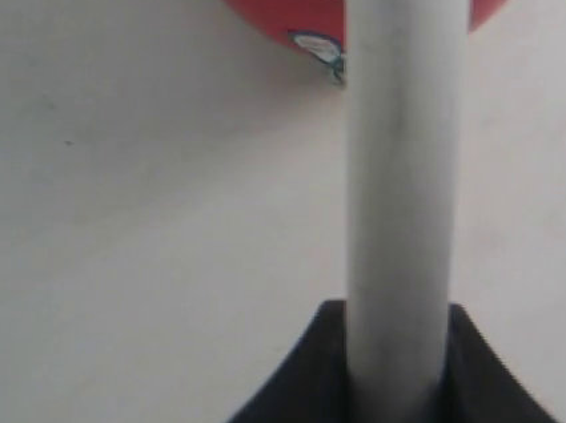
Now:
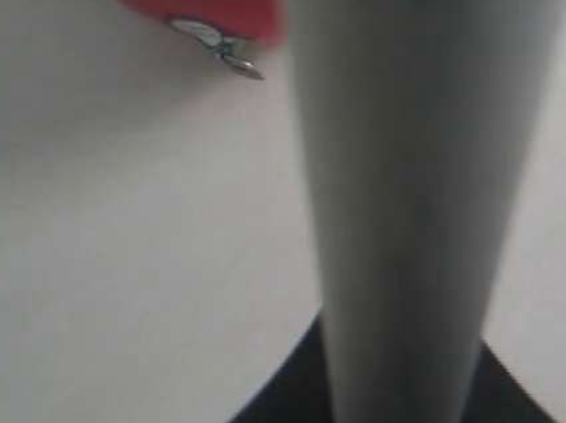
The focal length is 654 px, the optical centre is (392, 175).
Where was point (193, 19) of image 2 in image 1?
[314, 34]
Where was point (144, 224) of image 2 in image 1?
[251, 232]
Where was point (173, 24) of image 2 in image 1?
[295, 40]
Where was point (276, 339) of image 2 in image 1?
hidden
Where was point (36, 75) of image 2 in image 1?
[155, 90]
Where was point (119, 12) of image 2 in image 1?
[231, 31]
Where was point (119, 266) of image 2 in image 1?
[227, 272]
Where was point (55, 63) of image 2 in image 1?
[172, 79]
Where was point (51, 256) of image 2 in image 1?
[164, 261]
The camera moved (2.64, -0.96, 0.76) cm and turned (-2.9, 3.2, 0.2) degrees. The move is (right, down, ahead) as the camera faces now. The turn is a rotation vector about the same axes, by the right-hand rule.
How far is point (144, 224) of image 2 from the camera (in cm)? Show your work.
In image 1: (251, 232)
Lens distortion: small
Corrected for the turn = (251, 232) rotated by (2.9, -3.2, -0.2) degrees = (213, 200)
Parallax in x = 213 - 144 = 69 px
Pixels from centre = 213 - 392 = -179 px
Depth = (focal length × move right - pixels from centre × move ahead) / parallax = (654 × 2.64 - (-179) × 0.76) / 69 = (1726.56 - (-136.04)) / 69 = 1862.6 / 69 = 27.0 cm
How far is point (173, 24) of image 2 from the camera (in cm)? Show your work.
In image 1: (295, 40)
Lens distortion: small
Corrected for the turn = (295, 40) rotated by (2.9, -3.2, -0.2) degrees = (255, 4)
Parallax in x = 255 - 173 = 82 px
Pixels from centre = 255 - 392 = -137 px
Depth = (focal length × move right - pixels from centre × move ahead) / parallax = (654 × 2.64 - (-137) × 0.76) / 82 = (1726.56 - (-104.12)) / 82 = 1830.68 / 82 = 22.3 cm
